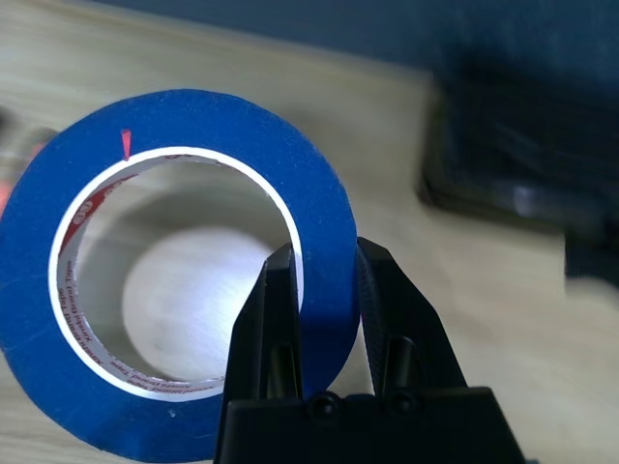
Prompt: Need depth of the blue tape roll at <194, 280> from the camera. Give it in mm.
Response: 199 mm.

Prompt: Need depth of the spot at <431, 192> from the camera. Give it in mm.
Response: 226 mm.

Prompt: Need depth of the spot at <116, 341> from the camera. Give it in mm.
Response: 189 mm.

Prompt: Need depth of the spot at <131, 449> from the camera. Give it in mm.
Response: 114 mm.

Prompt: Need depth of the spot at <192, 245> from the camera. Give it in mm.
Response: 204 mm.

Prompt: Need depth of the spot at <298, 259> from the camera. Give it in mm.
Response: 121 mm.

